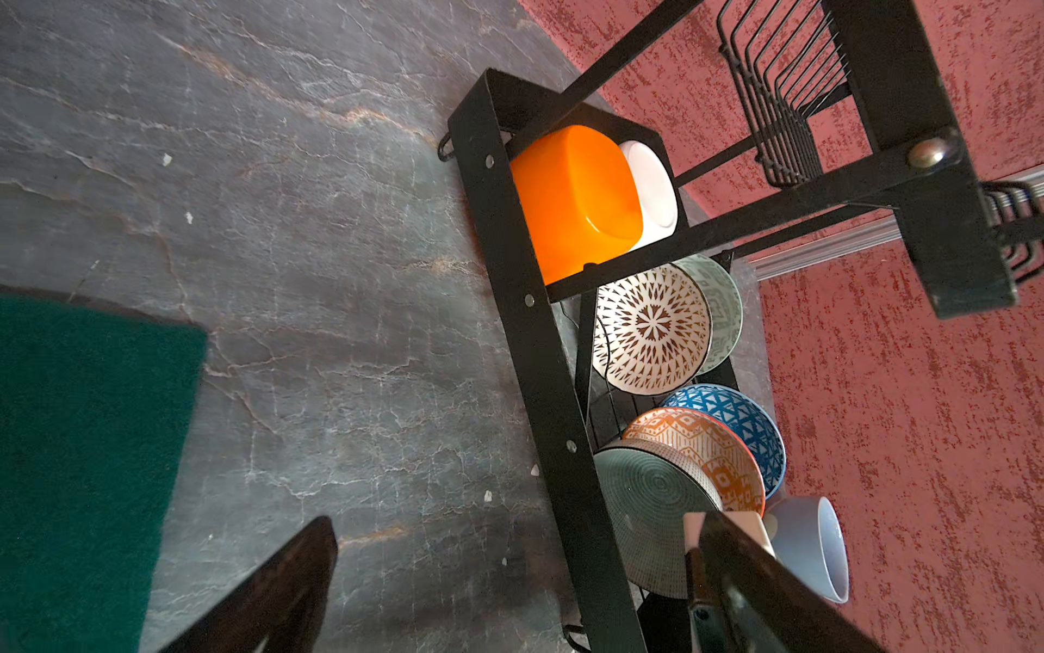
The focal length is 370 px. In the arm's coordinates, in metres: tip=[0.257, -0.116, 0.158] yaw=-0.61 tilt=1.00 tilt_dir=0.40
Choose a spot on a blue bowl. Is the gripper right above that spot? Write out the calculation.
Blue bowl: pixel (726, 404)
Where the gripper would land: (338, 495)
Gap right in the picture ≈ 0.304 m
Gap up in the picture ≈ 0.061 m
Picture right, in the arm's axes = (cos(yaw), sin(yaw)) = (cos(-0.61), sin(-0.61)) = (0.820, -0.573)
Picture up, in the arm's axes = (-sin(yaw), cos(yaw)) = (0.573, 0.820)
Move = gap right · picture right + gap up · picture up = 0.304 · (0.820, -0.573) + 0.061 · (0.573, 0.820) = (0.284, -0.124) m
Goal = tip + move = (0.257, -0.116) + (0.284, -0.124) = (0.541, -0.240) m
Distance to move = √(0.284² + (-0.124)²) = 0.310 m
Lined up (within 0.02 m)? 0.310 ≥ 0.02, so no
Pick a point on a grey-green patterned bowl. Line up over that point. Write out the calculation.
Grey-green patterned bowl: pixel (719, 289)
Where the gripper would land: (338, 495)
Gap right in the picture ≈ 0.278 m
Gap up in the picture ≈ 0.155 m
Picture right, in the arm's axes = (cos(yaw), sin(yaw)) = (cos(-0.61), sin(-0.61)) = (0.820, -0.573)
Picture up, in the arm's axes = (-sin(yaw), cos(yaw)) = (0.573, 0.820)
Move = gap right · picture right + gap up · picture up = 0.278 · (0.820, -0.573) + 0.155 · (0.573, 0.820) = (0.317, -0.032) m
Goal = tip + move = (0.257, -0.116) + (0.317, -0.032) = (0.574, -0.148) m
Distance to move = √(0.317² + (-0.032)²) = 0.319 m
Lined up to begin with (within 0.02 m)? 0.319 ≥ 0.02, so no
